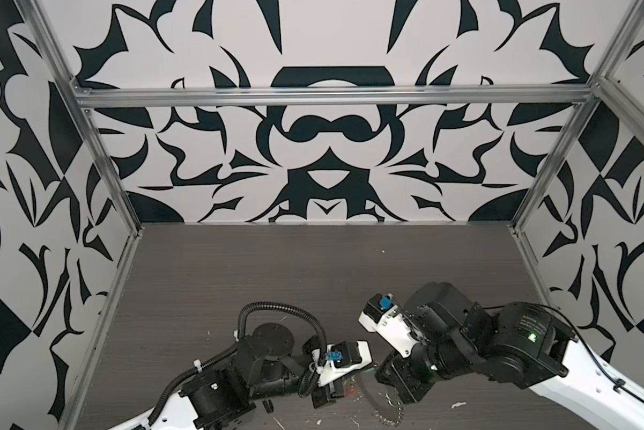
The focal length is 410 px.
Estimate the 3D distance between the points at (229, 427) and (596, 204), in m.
0.96
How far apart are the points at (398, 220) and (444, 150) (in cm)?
26.3
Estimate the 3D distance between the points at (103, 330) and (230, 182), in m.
0.52
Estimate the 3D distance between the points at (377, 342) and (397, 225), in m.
0.75
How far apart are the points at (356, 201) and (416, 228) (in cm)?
20.0
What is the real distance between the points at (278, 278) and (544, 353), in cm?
74.7
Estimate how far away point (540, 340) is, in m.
0.42
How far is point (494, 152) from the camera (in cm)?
109.0
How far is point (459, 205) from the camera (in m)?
1.23
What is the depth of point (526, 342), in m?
0.42
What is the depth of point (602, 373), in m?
0.42
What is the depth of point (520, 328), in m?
0.43
